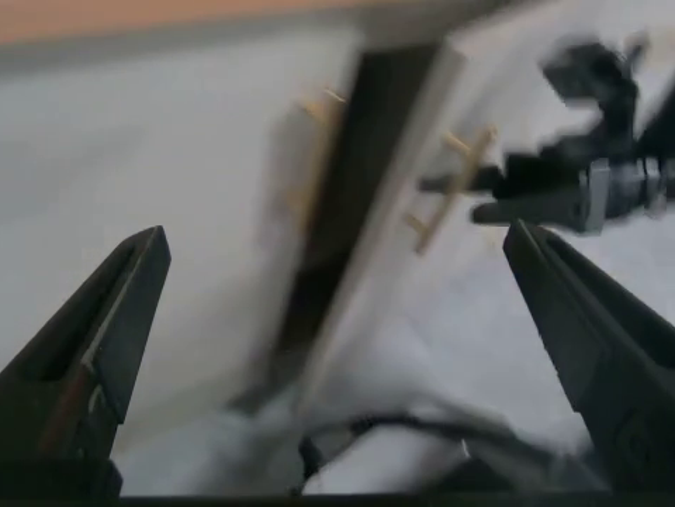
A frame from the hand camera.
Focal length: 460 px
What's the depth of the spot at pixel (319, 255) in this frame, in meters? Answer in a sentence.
Its depth is about 0.566 metres.
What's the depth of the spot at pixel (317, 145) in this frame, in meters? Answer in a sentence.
Its depth is about 0.359 metres.
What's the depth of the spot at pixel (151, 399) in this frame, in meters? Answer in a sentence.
Its depth is about 0.583 metres.
